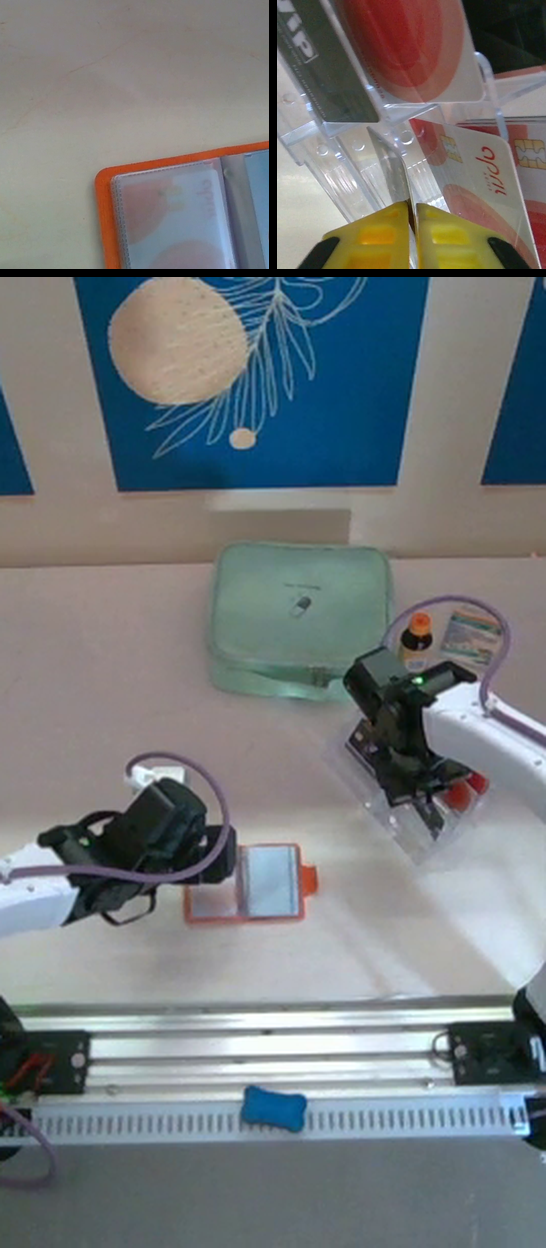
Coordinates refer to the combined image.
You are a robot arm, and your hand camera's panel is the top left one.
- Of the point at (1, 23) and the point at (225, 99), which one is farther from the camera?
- The point at (225, 99).
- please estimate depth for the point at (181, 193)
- Roughly 149mm.
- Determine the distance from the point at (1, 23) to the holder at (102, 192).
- Roughly 105mm.
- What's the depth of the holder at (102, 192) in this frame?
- Roughly 147mm.
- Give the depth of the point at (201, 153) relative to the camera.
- Roughly 163mm.
